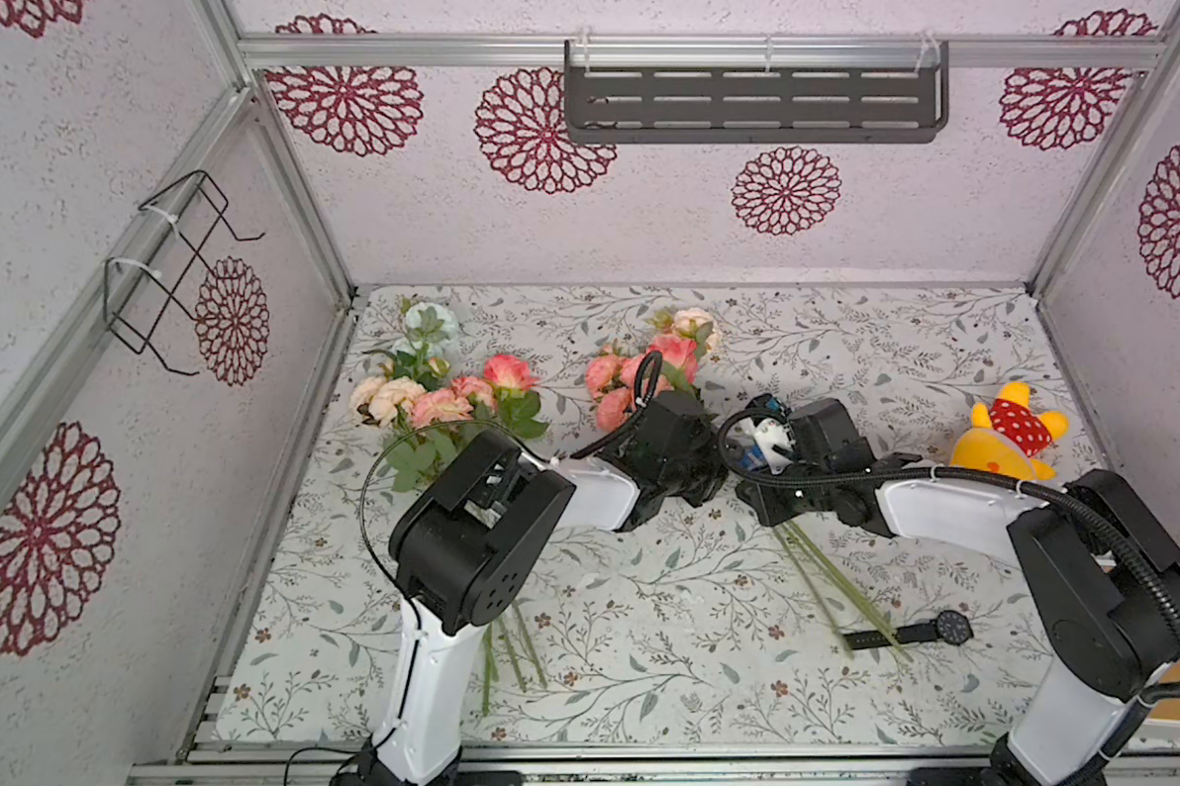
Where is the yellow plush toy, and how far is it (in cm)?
(1008, 437), 97.1 cm
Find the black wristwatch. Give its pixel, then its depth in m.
(952, 627), 0.872 m
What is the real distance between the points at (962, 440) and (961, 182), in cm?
41.6
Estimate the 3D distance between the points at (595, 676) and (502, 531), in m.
0.38
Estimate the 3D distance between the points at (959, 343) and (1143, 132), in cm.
37.9
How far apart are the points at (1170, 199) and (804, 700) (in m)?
0.80
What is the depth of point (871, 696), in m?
0.83
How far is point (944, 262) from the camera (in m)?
1.25
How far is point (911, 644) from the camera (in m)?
0.86
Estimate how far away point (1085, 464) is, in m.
1.02
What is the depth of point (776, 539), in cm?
91.2
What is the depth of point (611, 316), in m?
1.20
